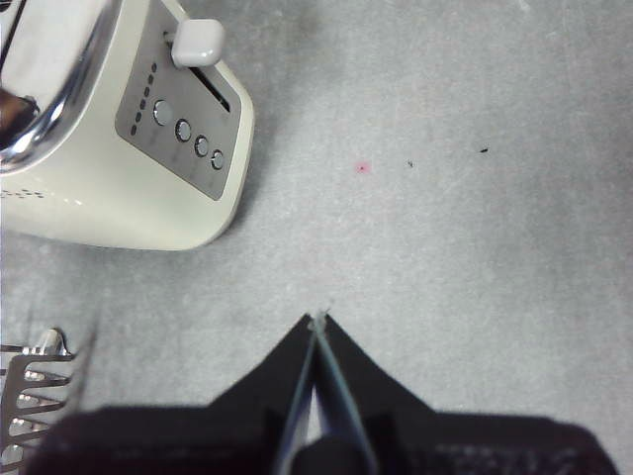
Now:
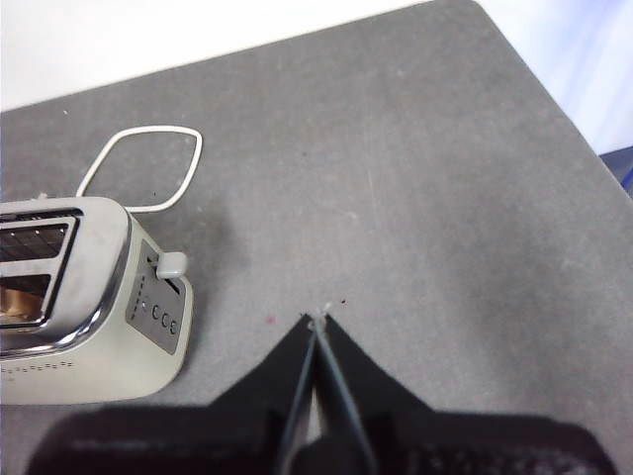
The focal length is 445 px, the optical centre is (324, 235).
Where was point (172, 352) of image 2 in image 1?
[216, 197]
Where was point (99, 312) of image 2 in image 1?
[62, 106]
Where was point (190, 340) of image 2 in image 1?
[248, 183]
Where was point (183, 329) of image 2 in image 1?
[235, 164]
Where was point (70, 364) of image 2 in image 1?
[39, 195]
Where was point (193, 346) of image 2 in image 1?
[252, 192]
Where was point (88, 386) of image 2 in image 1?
[93, 228]
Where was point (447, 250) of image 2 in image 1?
out of view
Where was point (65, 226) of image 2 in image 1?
out of view
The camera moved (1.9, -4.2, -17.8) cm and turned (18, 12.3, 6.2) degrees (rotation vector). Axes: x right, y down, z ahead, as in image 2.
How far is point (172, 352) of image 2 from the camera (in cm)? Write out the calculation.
Same point in image 1: (216, 197)
Lens distortion: small
Corrected for the turn = (216, 197) rotated by (-18, -12.3, -6.2) degrees = (106, 361)
Disparity in x = 106 - 172 = -66 px
Pixels from centre = 106 - 324 = -218 px
Depth = (focal length * move right - pixels from centre * move ahead) / disparity = (445 * 1.9 - (-218) * (-17.8)) / (-66) = (845.5 - 3880.4) / (-66) = -3034.9 / (-66) = 46.0 cm
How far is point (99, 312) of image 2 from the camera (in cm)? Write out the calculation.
Same point in image 1: (62, 106)
Lens distortion: small
Corrected for the turn = (62, 106) rotated by (-18, -12.3, -6.2) degrees = (-82, 278)
Disparity in x = -82 - 99 = -181 px
Pixels from centre = -82 - 324 = -406 px
Depth = (focal length * move right - pixels from centre * move ahead) / disparity = (445 * 1.9 - (-406) * (-17.8)) / (-181) = (845.5 - 7226.8) / (-181) = -6381.3 / (-181) = 35.3 cm
